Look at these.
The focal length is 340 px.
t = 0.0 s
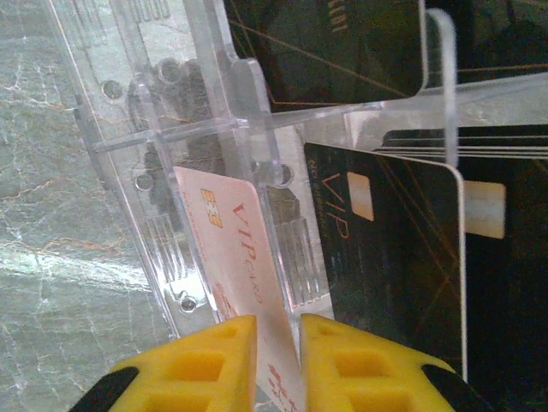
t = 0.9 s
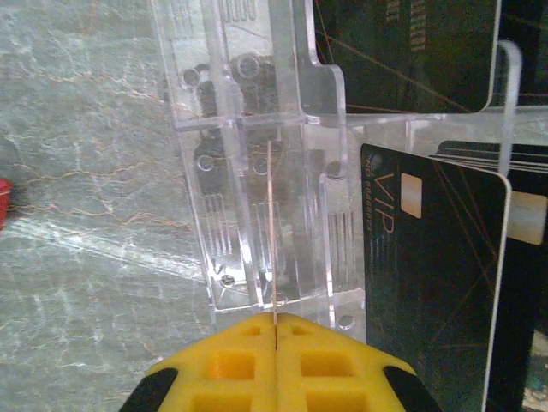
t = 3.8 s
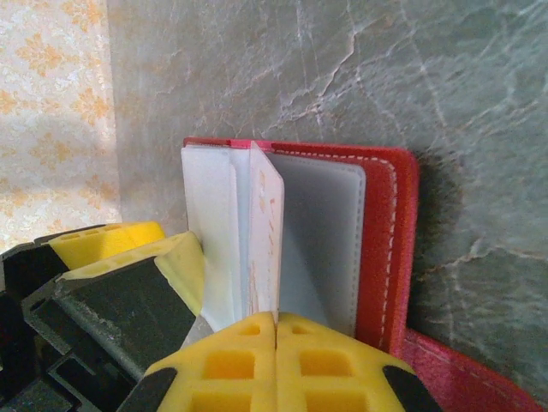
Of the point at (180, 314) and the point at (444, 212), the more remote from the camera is the point at (180, 314).
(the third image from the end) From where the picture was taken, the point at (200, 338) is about 7.6 centimeters away.
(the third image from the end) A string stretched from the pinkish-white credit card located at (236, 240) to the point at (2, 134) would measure 10.4 centimeters.
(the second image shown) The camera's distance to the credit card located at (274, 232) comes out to 16.2 centimeters.
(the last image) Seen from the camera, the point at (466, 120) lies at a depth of 6.4 centimeters.
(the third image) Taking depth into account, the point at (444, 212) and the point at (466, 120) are 1.9 centimeters apart.
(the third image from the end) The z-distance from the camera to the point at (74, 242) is 14.0 centimeters.
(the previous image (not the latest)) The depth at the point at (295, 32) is 14.0 centimeters.
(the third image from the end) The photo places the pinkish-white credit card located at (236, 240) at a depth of 8.8 centimeters.
